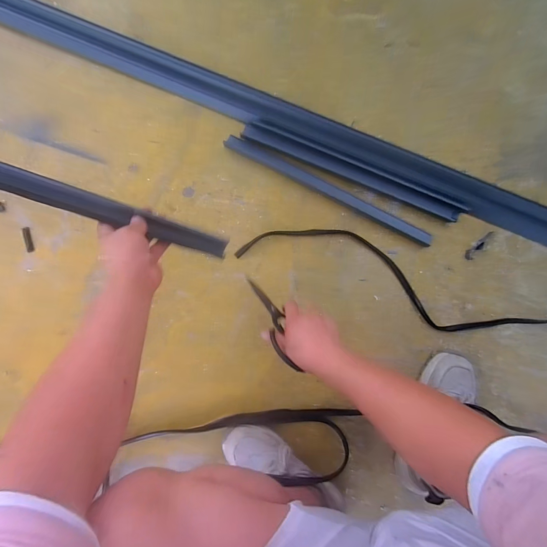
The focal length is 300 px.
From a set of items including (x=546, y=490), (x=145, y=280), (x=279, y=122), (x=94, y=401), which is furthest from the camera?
(x=279, y=122)

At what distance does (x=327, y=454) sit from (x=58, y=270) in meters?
0.65

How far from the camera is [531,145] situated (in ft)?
2.02

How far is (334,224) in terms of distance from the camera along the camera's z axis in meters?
0.62

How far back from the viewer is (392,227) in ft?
2.02

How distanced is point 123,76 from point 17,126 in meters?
0.25

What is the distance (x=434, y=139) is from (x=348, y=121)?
0.637ft

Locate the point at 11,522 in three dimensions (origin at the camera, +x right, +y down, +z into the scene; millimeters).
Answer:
(-180, 171, 209)

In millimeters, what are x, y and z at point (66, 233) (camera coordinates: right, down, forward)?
(-419, -80, 613)

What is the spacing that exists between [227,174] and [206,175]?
0.04 meters

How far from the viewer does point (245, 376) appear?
60.1 centimetres

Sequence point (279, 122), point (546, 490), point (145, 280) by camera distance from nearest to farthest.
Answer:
point (546, 490), point (145, 280), point (279, 122)

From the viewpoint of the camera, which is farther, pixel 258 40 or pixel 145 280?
pixel 258 40

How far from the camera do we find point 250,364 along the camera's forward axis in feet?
1.98

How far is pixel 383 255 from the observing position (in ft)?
2.05

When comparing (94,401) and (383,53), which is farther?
(383,53)

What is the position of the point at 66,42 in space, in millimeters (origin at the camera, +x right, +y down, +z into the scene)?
(-415, -465, 610)

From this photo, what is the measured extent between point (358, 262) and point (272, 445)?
386 mm

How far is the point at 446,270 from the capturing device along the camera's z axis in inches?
24.86

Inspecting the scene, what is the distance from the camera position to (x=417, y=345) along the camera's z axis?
614 mm

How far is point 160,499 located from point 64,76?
0.78m

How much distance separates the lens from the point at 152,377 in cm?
60.5
